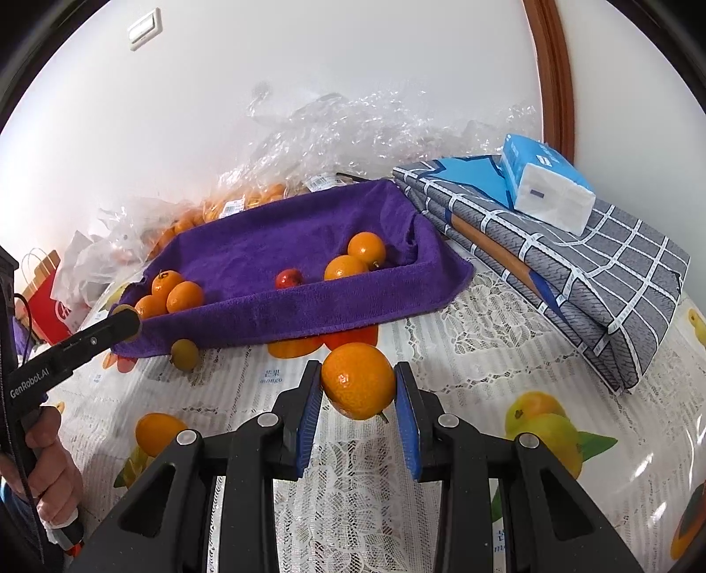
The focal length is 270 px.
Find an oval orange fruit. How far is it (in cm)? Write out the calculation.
Location: (344, 265)
Endpoints: (325, 269), (363, 262)
Size in the image = sqrt((363 - 325)^2 + (269 - 262)^2) = 39 px
Physical size: about 2.9 cm
Depth = focal length * physical size / size in the image = 270 * 2.9 / 39 = 20.1 cm
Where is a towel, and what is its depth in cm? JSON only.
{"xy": [236, 255], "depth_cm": 31.0}
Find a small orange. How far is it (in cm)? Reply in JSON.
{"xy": [187, 295], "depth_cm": 22.0}
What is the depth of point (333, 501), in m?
0.105
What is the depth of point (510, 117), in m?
0.387
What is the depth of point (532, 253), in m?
0.158
